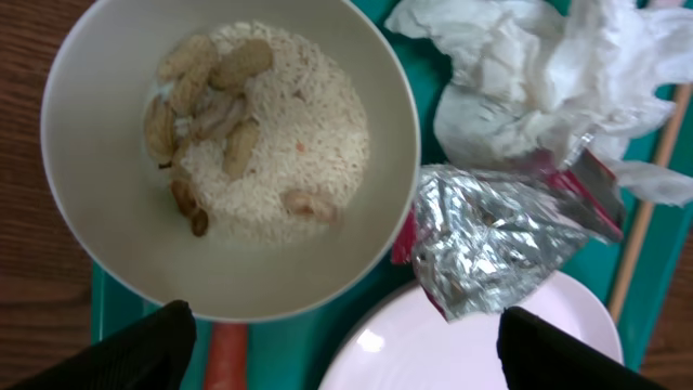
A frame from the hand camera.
Query: Is 9.9 centimeters forward too short, in the sense that the gripper's fingertips would stop short of the teal tray at <295, 342>? Return JSON.
Result: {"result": false}
Query: On screen, must the white bowl at <242, 282> move down or up to reach the teal tray at <295, 342>? Return JSON.
Result: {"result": "down"}
Query: which direction should the gripper slide sideways so it gets closer to the white bowl at <242, 282>? Return JSON.
Result: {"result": "left"}
Query: Is the hand placed to the right of the teal tray at <295, 342>? Return JSON.
Result: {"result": true}
